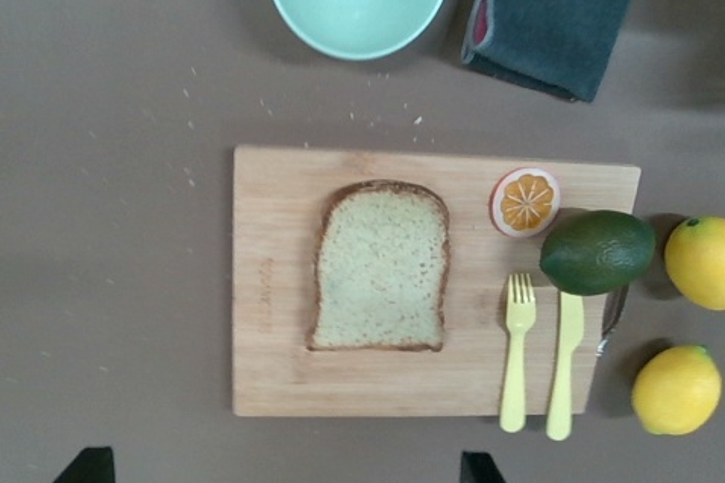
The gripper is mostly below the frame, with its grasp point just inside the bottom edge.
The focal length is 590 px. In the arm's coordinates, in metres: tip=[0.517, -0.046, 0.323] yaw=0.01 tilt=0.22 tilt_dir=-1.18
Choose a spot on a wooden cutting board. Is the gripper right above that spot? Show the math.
Wooden cutting board: at (282, 184)
Where the gripper would land: (279, 203)
Offset right in the image ≈ 0.003 m
Offset up in the image ≈ 0.015 m
Image right, in the arm's axes = (cos(yaw), sin(yaw)) = (cos(0.01), sin(0.01)) = (1.000, 0.010)
Image up, in the arm's axes = (-sin(yaw), cos(yaw)) = (-0.010, 1.000)
Move = offset right × image right + offset up × image up = 0.003 × (1.000, 0.010) + 0.015 × (-0.010, 1.000) = (0.003, 0.015) m
Target = tip + move = (0.517, -0.046) + (0.003, 0.015) = (0.520, -0.031) m
Distance to move = √(0.003² + 0.015²) = 0.015 m
Lined up (within 0.02 m)? 0.015 < 0.02, so yes
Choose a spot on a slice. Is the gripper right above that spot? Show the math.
Slice: at (382, 242)
Where the gripper would land: (279, 203)
Offset right in the image ≈ 0.081 m
Offset up in the image ≈ -0.032 m
Image right, in the arm's axes = (cos(yaw), sin(yaw)) = (cos(0.01), sin(0.01)) = (1.000, 0.010)
Image up, in the arm's axes = (-sin(yaw), cos(yaw)) = (-0.010, 1.000)
Move = offset right × image right + offset up × image up = 0.081 × (1.000, 0.010) + (-0.032) × (-0.010, 1.000) = (0.081, -0.031) m
Target = tip + move = (0.517, -0.046) + (0.081, -0.031) = (0.598, -0.077) m
Distance to move = √(0.081² + (-0.031)²) = 0.087 m
Lined up (within 0.02 m)? 0.087 ≥ 0.02, so no
